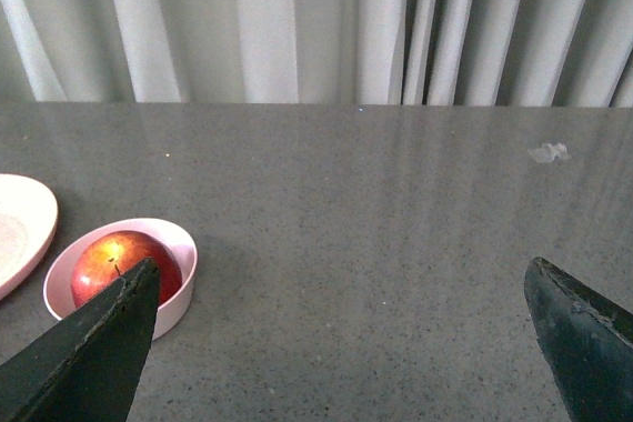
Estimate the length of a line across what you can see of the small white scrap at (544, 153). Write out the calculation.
Actual size ~ 5.2 cm
Endpoints: (529, 153), (568, 153)
Apparent size = 568 - 529 = 39 px
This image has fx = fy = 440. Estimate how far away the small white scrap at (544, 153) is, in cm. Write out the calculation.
Distance = focal length * actual size / apparent size = 440 * 5.2 / 39 = 58.7 cm
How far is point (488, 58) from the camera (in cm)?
65.7
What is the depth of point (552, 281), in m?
0.090
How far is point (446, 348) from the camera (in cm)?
34.1
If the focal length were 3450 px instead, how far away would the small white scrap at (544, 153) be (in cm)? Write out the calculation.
Distance = focal length * actual size / apparent size = 3450 * 5.2 / 39 = 460.0 cm
